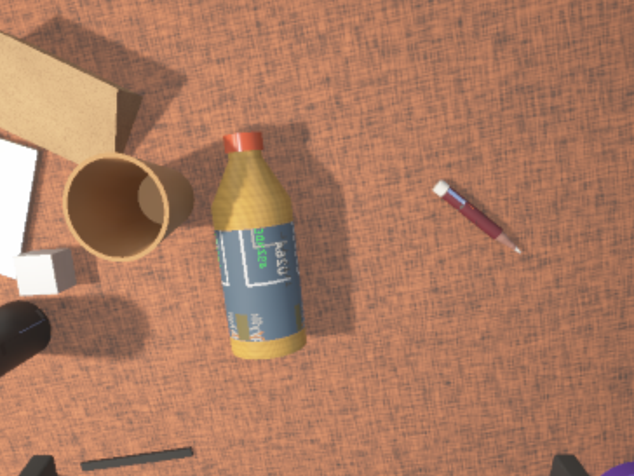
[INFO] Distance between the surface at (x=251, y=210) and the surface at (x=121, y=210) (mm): 113
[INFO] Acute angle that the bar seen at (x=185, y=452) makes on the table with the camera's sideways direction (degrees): 10
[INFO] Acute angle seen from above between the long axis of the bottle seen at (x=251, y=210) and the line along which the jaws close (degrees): 84
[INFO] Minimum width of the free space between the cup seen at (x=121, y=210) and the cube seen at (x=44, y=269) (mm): 70
